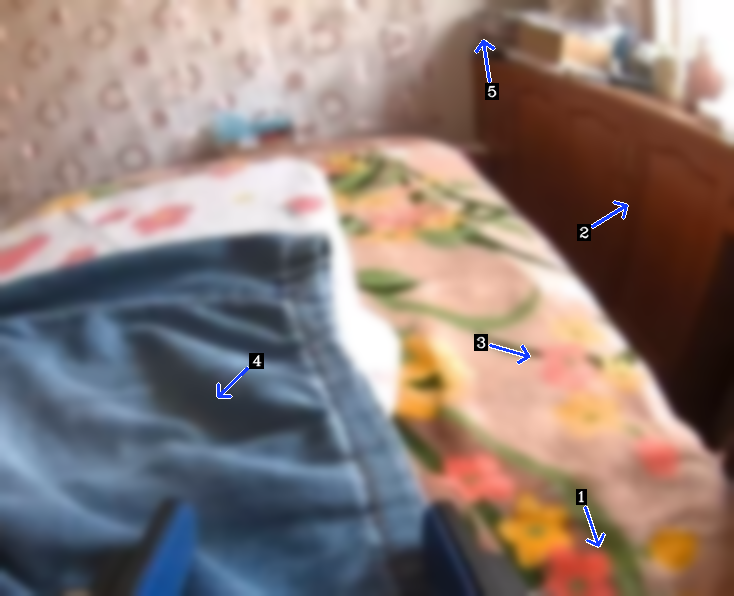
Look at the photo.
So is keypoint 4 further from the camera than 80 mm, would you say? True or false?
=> True
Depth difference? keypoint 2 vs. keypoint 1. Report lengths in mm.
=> 858
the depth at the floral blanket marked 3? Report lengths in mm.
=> 632
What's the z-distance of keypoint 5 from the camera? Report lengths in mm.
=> 1972
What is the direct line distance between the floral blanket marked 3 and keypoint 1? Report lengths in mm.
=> 285
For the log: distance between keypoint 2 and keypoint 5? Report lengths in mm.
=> 1174
